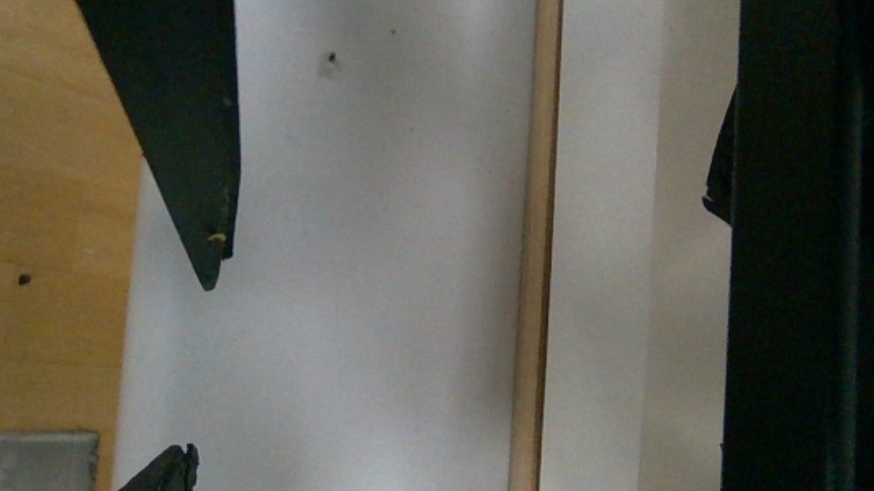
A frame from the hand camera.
Operator: How far the fingers are from the black handle at x=804, y=393?
A) 5.0 centimeters
B) 8.4 centimeters
Robot: A
